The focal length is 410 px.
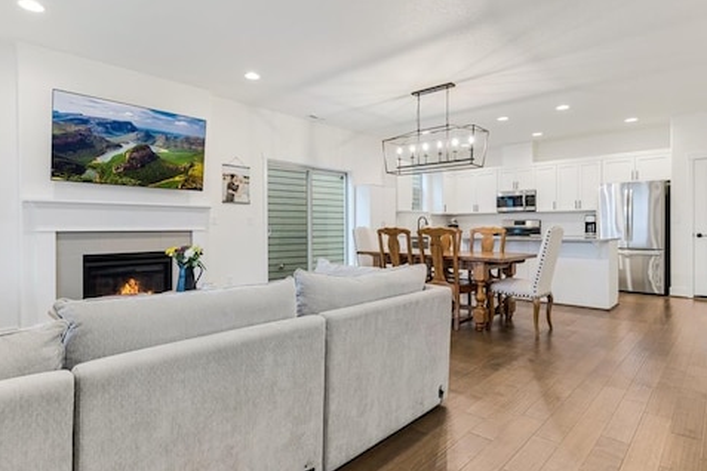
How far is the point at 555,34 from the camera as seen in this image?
11.1 feet

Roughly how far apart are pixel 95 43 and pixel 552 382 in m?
4.60

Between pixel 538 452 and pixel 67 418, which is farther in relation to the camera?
pixel 538 452

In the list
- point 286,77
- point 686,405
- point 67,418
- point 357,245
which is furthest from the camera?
point 357,245

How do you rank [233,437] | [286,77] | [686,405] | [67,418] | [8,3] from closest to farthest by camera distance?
[67,418] < [233,437] < [686,405] < [8,3] < [286,77]

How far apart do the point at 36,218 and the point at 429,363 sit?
3.64 meters

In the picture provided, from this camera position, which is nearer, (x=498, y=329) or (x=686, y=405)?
(x=686, y=405)

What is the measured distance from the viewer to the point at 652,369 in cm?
304

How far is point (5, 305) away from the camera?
11.6 ft

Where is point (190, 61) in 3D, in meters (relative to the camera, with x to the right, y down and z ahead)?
(-1.60, -1.72, 3.99)

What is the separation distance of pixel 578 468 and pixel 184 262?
3165 mm

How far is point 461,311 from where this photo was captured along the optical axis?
5103 millimetres

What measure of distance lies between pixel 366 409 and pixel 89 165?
3614mm

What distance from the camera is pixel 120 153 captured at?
13.5ft

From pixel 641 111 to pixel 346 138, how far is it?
4.28 metres

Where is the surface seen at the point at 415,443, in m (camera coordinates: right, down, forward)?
(0.31, 1.04, 2.06)

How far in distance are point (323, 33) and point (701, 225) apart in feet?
19.5

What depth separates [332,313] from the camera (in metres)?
1.82

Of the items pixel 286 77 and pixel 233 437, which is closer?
pixel 233 437

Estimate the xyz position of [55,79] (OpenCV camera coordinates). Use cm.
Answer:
(-274, -144, 372)

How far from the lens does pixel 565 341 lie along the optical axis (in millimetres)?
3754

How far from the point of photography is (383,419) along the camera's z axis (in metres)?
2.01

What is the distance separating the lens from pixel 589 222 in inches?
272
